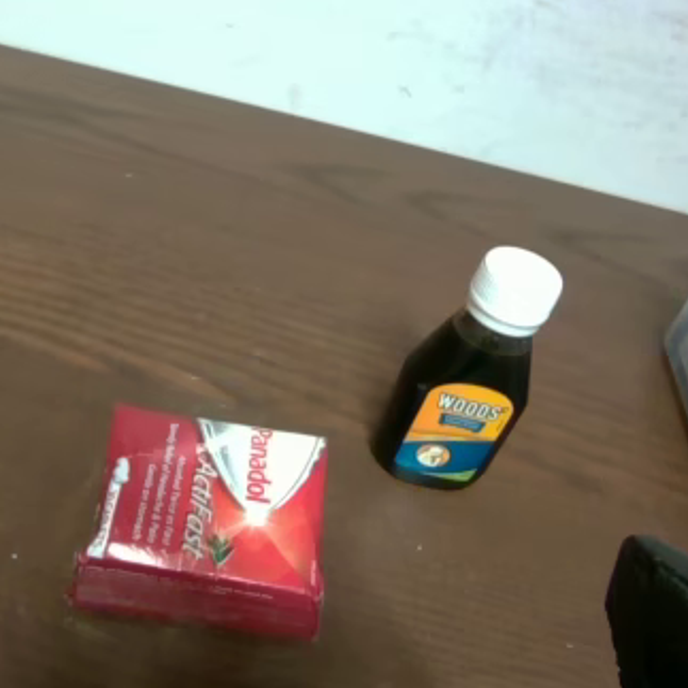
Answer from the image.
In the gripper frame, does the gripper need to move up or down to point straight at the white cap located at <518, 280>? down
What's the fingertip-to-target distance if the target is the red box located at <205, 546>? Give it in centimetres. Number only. 14.4
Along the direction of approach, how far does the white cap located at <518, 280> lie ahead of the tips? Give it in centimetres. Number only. 16.3
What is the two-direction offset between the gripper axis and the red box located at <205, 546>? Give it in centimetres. left: 2.0, down: 9.5
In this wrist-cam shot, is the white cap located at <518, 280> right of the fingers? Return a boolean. true
